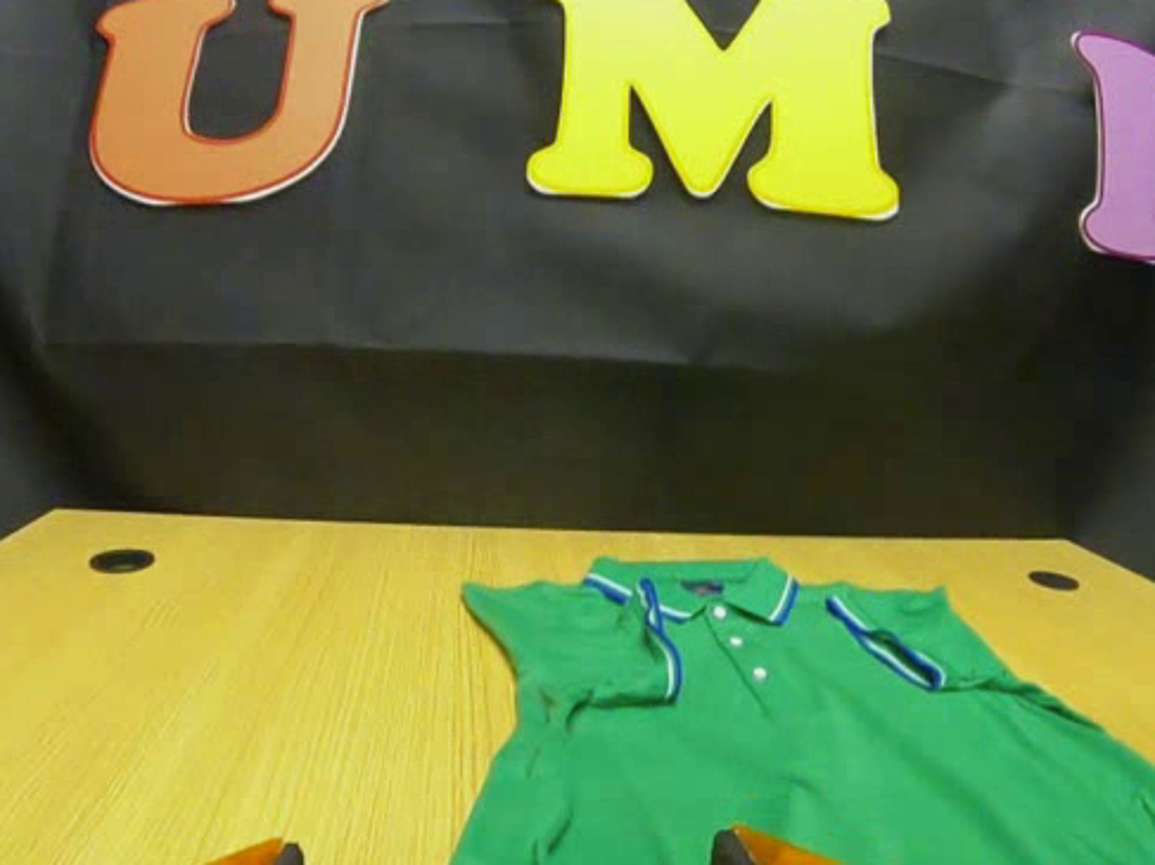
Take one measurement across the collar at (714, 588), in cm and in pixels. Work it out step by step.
Real size ≈ 16.1 cm
Edge pixels: (584, 582), (797, 592)
Apparent size = √((797 - 584)² + (592 - 582)²) = 213 px
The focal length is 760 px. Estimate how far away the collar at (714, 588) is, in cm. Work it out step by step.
Distance = focal length · real size / apparent size = 760 · 16.1 / 213 = 57.4 cm
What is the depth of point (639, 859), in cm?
27.6
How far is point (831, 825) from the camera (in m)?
0.287
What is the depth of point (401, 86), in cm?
60.2
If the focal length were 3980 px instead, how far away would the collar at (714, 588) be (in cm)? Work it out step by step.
Distance = focal length · real size / apparent size = 3980 · 16.1 / 213 = 300.8 cm
